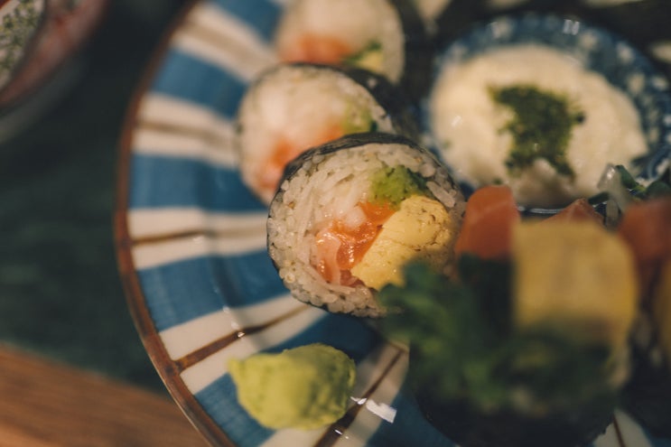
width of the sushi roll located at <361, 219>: 2in
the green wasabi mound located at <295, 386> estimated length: 1in
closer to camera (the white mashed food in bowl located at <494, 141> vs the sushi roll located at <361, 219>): the sushi roll
